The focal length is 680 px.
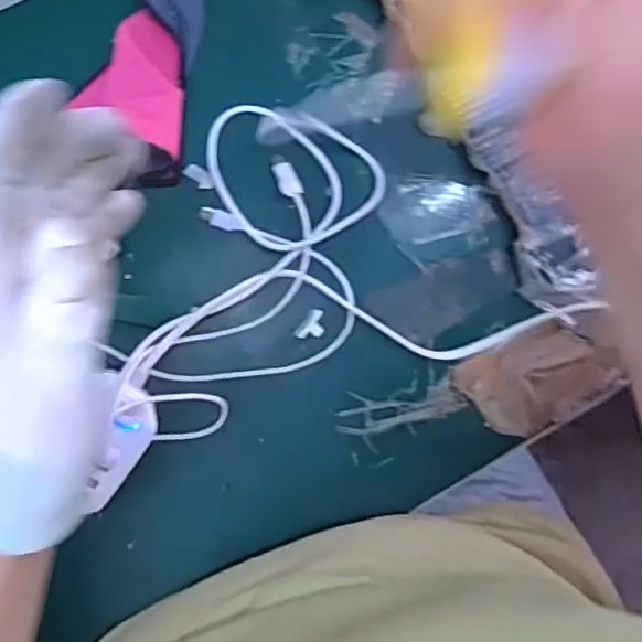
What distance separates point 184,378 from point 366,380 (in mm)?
108

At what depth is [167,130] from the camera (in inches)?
15.54

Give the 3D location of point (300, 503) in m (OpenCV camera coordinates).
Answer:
(-0.017, 0.099, 0.416)

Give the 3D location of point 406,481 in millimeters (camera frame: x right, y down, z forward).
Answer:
(44, 86, 426)

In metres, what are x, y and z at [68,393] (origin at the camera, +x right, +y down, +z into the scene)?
(-0.078, 0.021, 0.206)

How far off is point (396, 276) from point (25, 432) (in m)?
0.27

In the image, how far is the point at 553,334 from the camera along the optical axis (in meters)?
0.44

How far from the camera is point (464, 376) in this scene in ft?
1.43

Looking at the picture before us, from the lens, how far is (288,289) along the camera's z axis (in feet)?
1.36

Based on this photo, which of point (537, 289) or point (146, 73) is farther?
point (537, 289)

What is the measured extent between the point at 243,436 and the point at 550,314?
0.632ft

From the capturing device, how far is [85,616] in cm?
38.9

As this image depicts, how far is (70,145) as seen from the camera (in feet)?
0.78

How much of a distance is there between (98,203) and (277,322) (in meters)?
0.17

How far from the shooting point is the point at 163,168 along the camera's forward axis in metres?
0.41

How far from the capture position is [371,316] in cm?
42.9

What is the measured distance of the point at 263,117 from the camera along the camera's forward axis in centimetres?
42.2

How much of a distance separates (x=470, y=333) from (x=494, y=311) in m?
0.02

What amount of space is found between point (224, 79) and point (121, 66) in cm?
7.0
